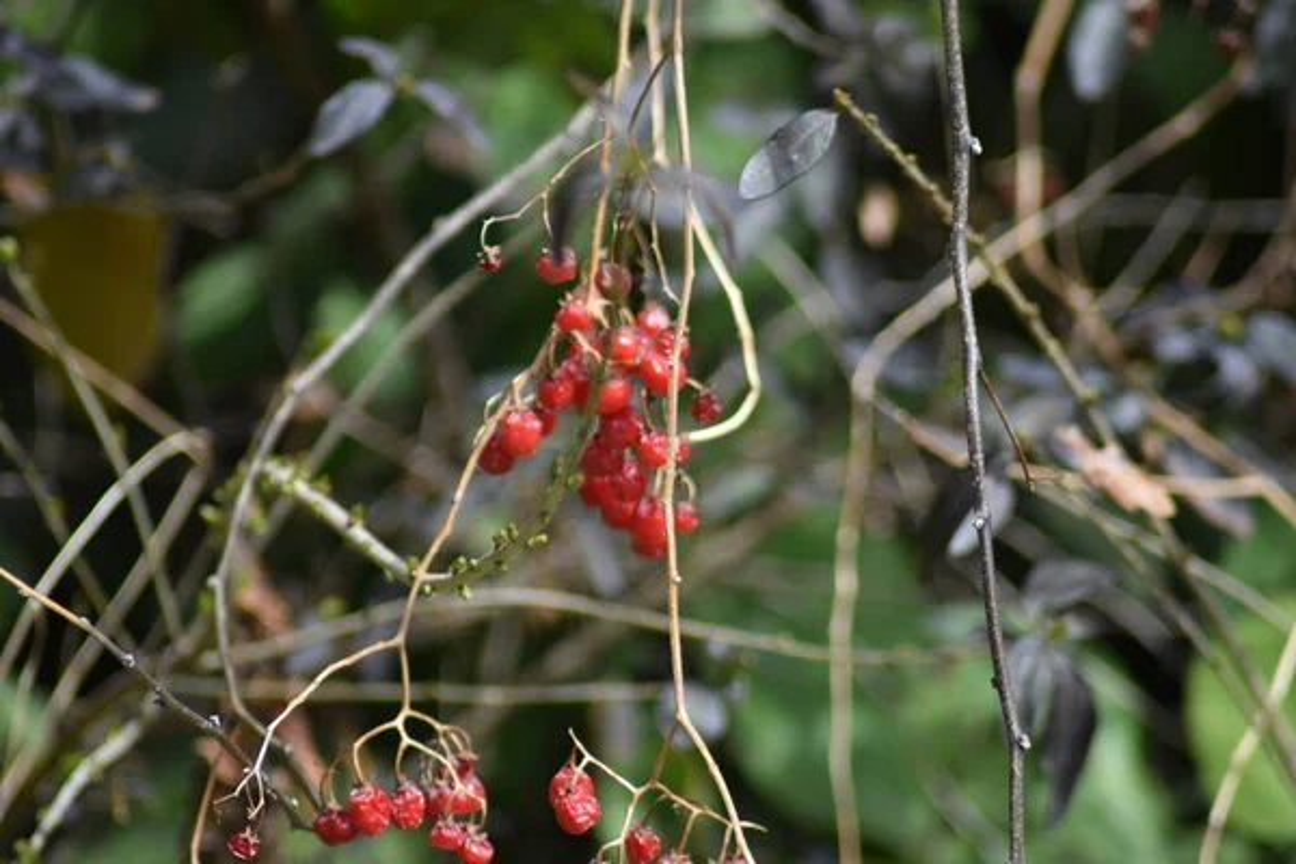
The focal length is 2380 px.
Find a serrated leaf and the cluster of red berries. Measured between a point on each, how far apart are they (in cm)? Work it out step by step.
Serrated leaf: at (787, 154), depth ~ 43.1 cm
Cluster of red berries: at (612, 392), depth ~ 41.4 cm
Difference in the image plane ~ 5.3 cm
Depth difference = 43.1 - 41.4 = 1.7 cm
Distance = sqrt(difference in the image plane**2 + depth difference**2) = sqrt(5.3**2 + 1.7**2) = 5.6 cm
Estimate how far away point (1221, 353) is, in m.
0.59
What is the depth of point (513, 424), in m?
0.42
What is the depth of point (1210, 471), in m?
0.59
